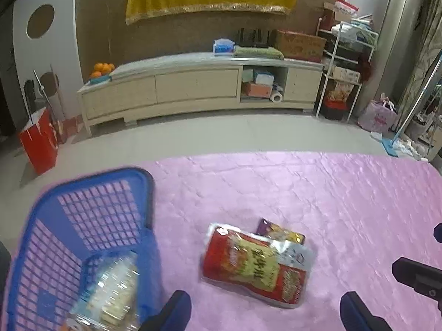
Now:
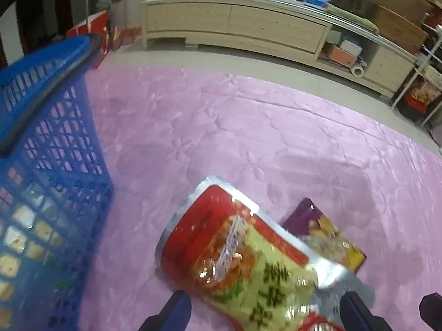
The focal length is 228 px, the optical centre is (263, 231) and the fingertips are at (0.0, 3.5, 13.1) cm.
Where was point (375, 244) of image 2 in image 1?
[309, 227]
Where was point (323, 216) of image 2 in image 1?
[273, 224]
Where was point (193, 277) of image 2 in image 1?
[223, 270]
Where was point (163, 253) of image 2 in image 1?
[204, 265]
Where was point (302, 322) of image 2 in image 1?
[278, 271]
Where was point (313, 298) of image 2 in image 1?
[278, 258]
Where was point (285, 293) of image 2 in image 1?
[265, 260]
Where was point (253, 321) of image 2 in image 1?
[256, 277]
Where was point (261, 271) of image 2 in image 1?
[251, 254]
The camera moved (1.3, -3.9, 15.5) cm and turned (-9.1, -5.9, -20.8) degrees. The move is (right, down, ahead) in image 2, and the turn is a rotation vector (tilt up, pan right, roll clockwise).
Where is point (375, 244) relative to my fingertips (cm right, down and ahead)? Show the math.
Match in image 1: (309, 227)
Lens distortion: too large to triangulate
Estimated depth ≈ 19.2 cm
Right of the camera ≈ 10.3 cm
Down from the camera ≈ 1.2 cm
From the fingertips = (right, down, depth) - fingertips = (10.3, 1.2, 19.2) - (0.0, 3.5, 13.1) = (10.3, -2.3, 6.1) cm
Is that point where the fingertips would close? no
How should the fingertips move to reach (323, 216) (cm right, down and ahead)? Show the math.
Match in image 1: (273, 224)
Lens distortion: small
Corrected for the turn = (273, 224) rotated by (9.1, 5.9, 20.8) degrees = (305, 196)
Disparity in y = 196 - 216 = -20 px
Pixels from centre = 196 - 231 = -35 px
Depth = (focal length · move down - pixels from centre · move ahead) / disparity = (228 · (-3.9) - (-35) · 15.5) / (-20) = (-889.2 - (-542.5)) / (-20) = -346.7 / (-20) = 17.3 cm
Right of the camera = (x - centre x) · depth / focal length = (323 - 263) · 17.3 / 228 = 4.6 cm
Down from the camera = (y - centre y) · depth / focal length = (216 - 231) · 17.3 / 228 = -1.1 cm
From the fingertips = (right, down, depth) - fingertips = (4.6, -1.1, 17.3) - (0.0, 3.5, 13.1) = (4.6, -4.6, 4.2) cm
Is that point where the fingertips would close? no
